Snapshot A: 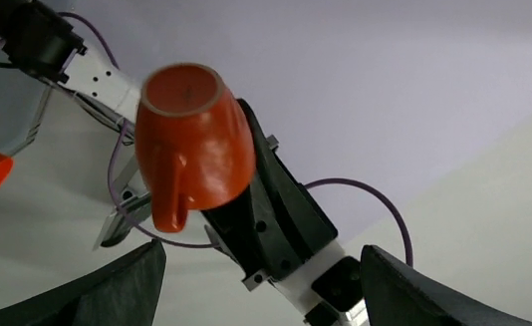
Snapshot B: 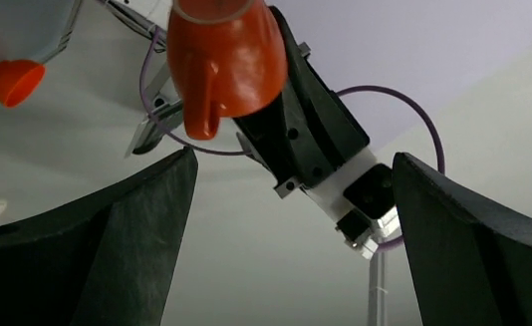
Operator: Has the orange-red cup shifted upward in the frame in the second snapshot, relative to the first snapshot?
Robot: yes
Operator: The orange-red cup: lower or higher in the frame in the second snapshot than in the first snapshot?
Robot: higher
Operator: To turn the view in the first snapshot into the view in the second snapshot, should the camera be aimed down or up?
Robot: down
